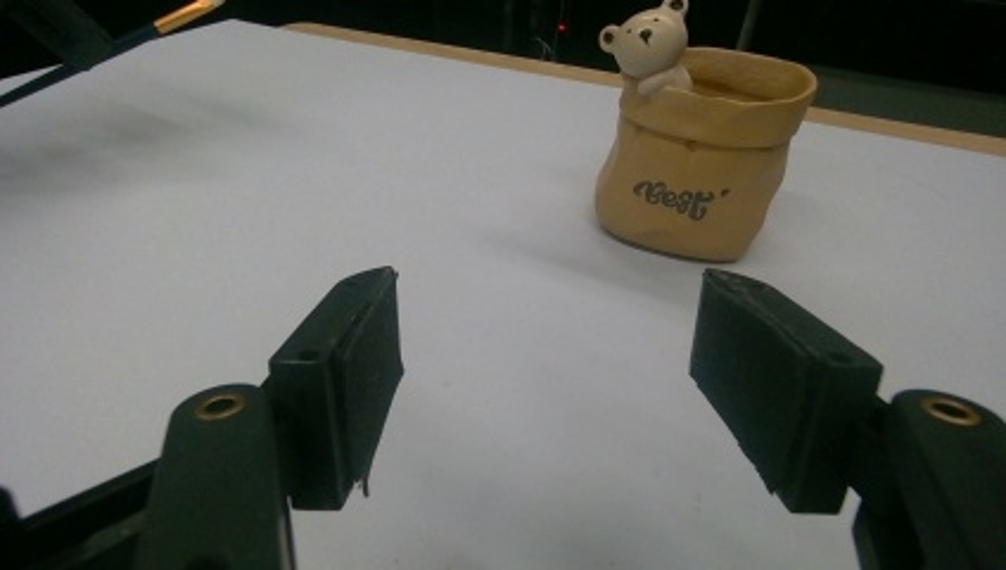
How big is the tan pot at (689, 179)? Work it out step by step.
Physical size ≈ 10.0 cm
Edges: (675, 252), (729, 50)
Size in the image = √((729 − 675)² + (252 − 50)²) = 209 px
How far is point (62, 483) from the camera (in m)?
0.162
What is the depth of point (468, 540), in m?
0.146
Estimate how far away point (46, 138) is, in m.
0.363
